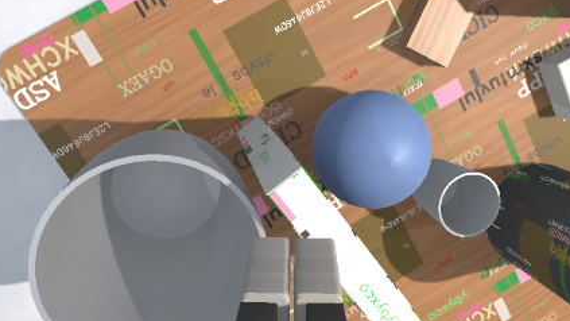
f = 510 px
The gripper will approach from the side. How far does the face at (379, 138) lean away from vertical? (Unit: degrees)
65
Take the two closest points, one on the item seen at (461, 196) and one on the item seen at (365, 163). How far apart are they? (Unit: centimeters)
1.4
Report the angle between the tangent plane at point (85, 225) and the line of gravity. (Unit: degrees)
8
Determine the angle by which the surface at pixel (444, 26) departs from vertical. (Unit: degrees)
90
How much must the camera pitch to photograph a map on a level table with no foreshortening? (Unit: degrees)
17
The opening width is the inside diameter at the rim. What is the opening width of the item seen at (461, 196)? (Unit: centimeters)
3.7
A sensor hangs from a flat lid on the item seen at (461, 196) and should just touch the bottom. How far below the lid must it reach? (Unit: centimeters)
4.4
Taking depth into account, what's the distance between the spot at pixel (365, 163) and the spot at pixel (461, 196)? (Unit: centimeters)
11.1
